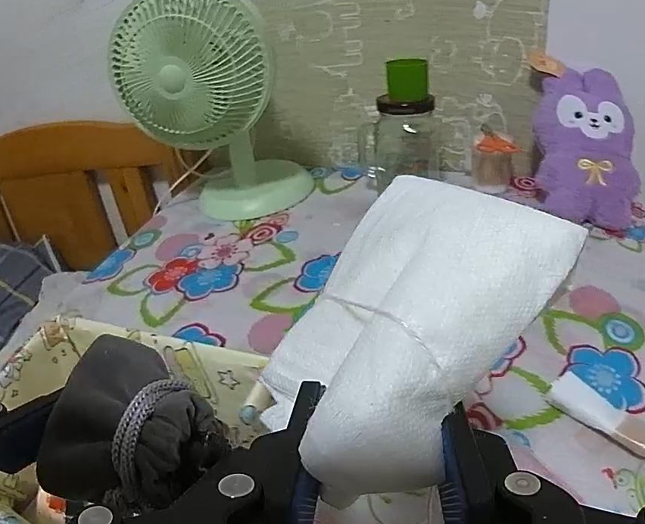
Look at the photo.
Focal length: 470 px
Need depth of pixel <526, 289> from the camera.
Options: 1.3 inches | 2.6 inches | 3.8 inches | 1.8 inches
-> 3.8 inches
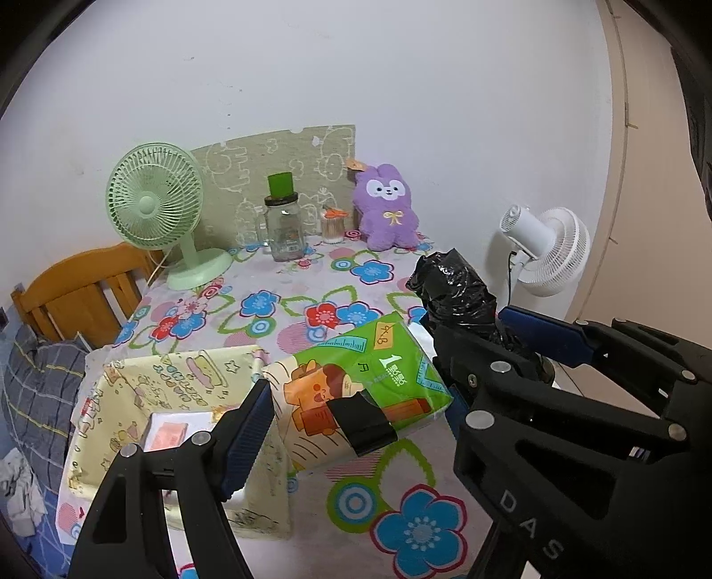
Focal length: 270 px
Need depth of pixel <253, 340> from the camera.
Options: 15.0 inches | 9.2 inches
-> 15.0 inches
